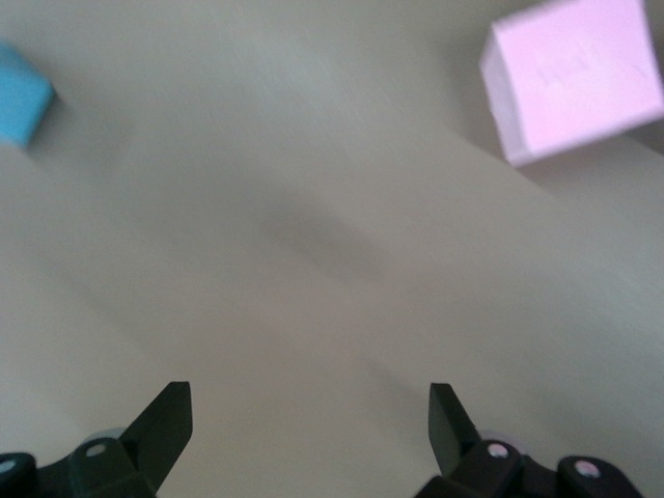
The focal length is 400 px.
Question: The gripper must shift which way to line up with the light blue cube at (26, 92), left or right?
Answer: left

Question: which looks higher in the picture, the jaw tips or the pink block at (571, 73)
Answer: the pink block at (571, 73)

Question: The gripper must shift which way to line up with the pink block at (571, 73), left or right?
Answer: right

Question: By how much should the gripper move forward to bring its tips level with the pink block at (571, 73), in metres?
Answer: 0.037 metres

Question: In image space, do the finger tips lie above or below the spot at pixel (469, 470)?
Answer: above

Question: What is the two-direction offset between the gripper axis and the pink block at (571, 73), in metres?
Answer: 0.121 metres right and 0.145 metres up

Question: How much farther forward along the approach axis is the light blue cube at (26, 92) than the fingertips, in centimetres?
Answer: 16.6 centimetres

